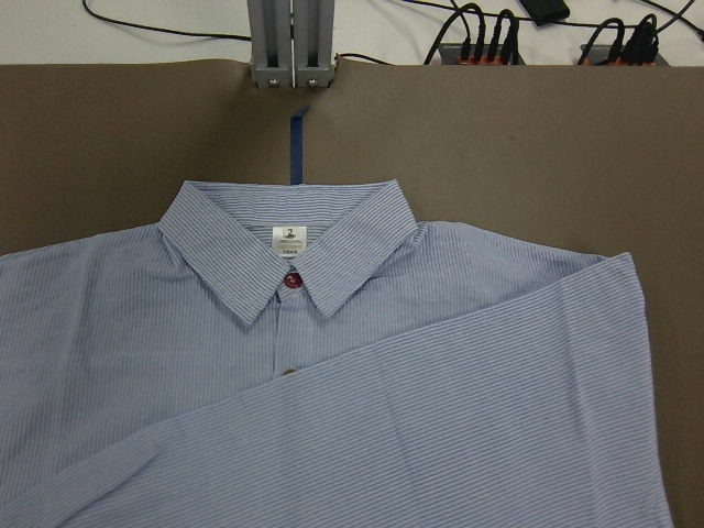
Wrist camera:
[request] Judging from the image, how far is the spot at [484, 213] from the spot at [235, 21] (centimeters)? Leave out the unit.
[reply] 39.2
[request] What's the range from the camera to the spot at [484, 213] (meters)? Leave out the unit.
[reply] 0.409
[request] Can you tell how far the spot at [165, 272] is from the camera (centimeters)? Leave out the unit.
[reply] 36.9
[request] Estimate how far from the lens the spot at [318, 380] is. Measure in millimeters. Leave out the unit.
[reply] 348
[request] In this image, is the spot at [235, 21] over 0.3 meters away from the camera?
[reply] yes
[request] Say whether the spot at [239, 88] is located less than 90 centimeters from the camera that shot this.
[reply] yes
